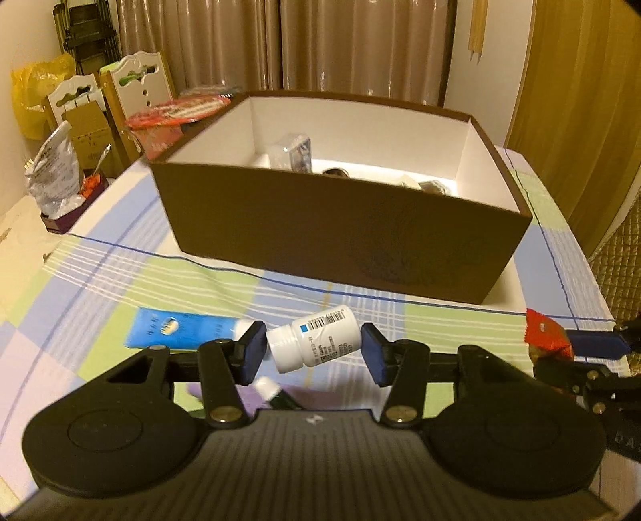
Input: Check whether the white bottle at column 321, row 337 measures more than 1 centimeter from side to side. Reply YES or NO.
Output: YES
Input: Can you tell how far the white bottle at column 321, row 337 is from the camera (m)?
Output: 0.14 meters
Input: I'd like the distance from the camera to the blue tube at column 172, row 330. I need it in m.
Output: 0.23 meters
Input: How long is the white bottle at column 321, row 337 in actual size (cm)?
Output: 5 centimeters
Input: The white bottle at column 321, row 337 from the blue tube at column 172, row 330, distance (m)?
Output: 0.16 meters
